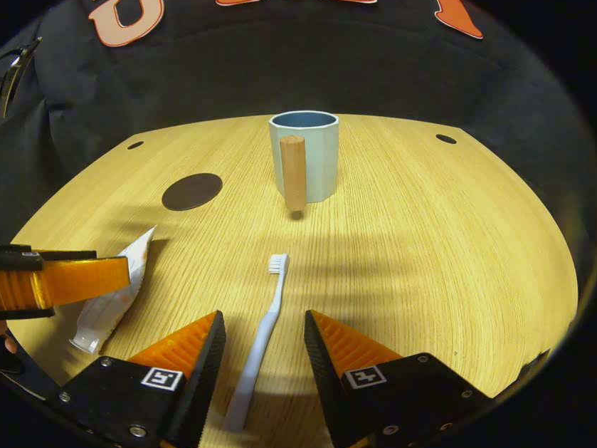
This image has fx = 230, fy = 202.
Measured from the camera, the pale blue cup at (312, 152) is 20.2 centimetres away.
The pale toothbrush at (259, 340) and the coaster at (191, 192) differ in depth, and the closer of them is the pale toothbrush.
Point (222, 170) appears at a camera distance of 30.8 centimetres.
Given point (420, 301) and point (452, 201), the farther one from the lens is point (452, 201).
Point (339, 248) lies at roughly 19.8 centimetres from the camera.
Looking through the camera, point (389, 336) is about 13.5 centimetres away.
